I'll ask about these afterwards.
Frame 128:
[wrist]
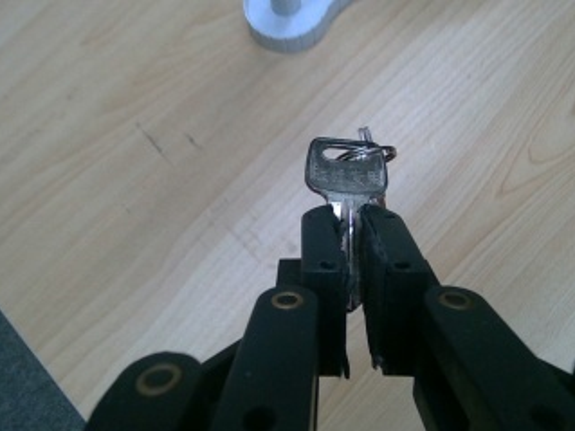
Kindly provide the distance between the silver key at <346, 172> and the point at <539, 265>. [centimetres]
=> 17.6 cm
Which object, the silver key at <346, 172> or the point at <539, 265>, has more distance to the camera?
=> The point at <539, 265>
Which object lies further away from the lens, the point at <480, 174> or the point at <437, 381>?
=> The point at <480, 174>
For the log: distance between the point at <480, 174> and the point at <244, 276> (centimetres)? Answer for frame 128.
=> 16.0 cm
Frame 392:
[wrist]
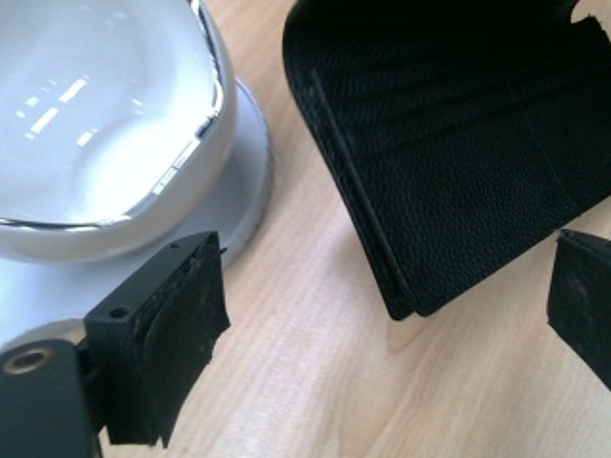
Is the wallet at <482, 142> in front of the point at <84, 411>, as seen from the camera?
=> No
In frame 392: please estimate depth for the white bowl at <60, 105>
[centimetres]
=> 22.4 cm
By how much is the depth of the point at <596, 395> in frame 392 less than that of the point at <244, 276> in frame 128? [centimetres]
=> 7.7 cm
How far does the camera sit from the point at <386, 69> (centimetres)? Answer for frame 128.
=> 25.7 cm
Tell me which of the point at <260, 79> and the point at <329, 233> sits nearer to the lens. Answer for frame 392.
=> The point at <329, 233>
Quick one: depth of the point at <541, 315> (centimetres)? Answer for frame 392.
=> 18.4 cm
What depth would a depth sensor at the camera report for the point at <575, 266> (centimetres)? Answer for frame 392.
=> 8.5 cm
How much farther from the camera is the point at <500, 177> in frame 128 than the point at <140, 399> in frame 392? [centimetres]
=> 16.5 cm
